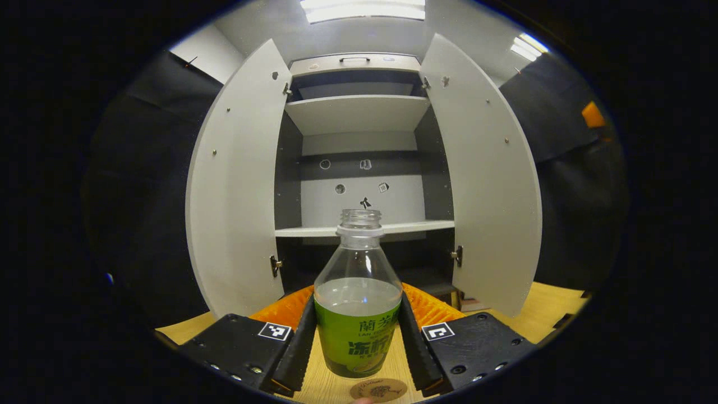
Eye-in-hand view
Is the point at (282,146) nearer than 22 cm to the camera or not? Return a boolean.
False

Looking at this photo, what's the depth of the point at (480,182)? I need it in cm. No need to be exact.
About 29 cm

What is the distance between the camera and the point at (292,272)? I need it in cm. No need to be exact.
About 48 cm

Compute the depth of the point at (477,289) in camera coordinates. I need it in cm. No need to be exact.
About 28 cm

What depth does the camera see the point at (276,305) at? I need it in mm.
About 99 mm

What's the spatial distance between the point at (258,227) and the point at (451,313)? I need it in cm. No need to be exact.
About 35 cm

